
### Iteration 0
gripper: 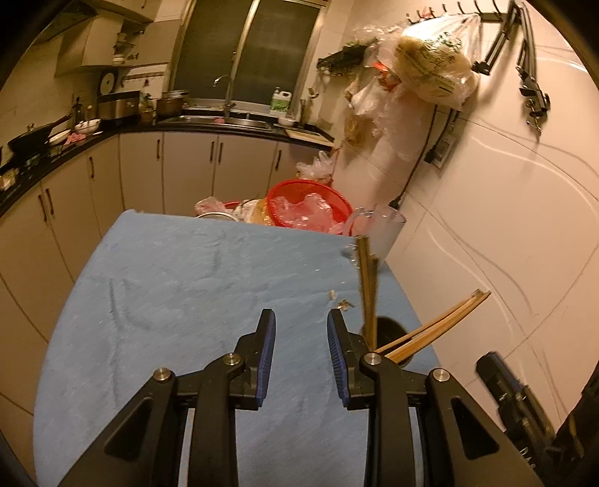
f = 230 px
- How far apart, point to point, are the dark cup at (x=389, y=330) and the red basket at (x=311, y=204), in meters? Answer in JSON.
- {"result_m": 0.580}

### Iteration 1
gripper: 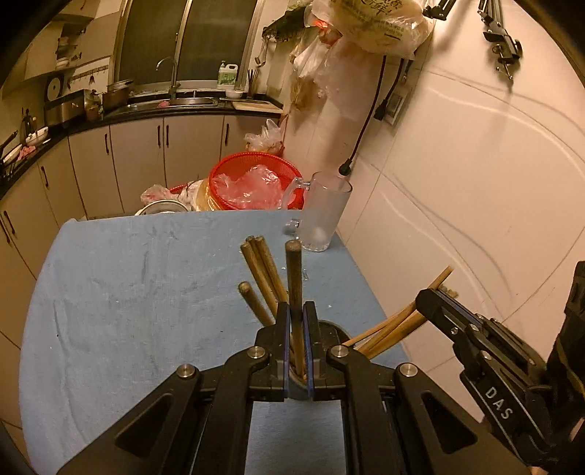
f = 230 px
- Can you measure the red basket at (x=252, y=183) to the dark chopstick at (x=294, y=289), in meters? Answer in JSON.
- {"result_m": 0.611}
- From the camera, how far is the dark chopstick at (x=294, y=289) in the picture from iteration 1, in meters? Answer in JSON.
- {"result_m": 0.105}
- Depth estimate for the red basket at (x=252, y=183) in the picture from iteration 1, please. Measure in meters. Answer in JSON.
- {"result_m": 0.659}

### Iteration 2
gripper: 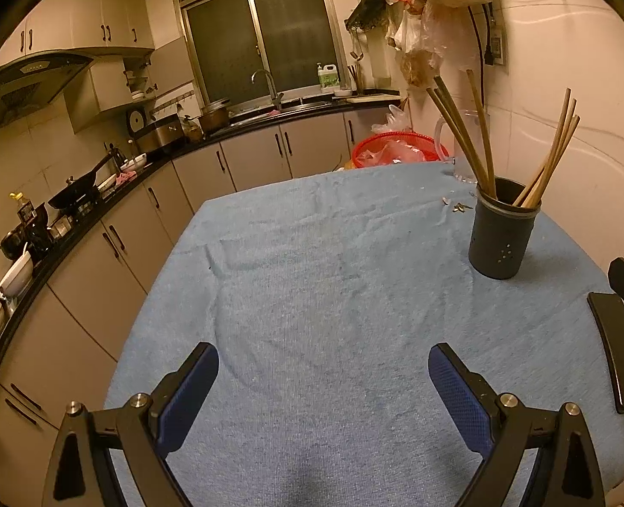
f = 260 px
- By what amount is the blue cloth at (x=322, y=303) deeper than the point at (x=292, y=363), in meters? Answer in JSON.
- {"result_m": 0.054}
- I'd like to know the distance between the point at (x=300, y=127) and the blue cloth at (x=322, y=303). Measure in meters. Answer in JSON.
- {"result_m": 1.327}
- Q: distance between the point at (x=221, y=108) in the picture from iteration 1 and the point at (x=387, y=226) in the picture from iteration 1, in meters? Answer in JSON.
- {"result_m": 1.118}
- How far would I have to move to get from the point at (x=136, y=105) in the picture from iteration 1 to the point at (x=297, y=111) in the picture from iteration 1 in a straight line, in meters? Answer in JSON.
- {"result_m": 1.164}
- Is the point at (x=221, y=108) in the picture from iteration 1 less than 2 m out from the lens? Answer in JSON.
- {"result": true}
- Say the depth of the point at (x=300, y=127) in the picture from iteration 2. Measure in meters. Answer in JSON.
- {"result_m": 1.362}
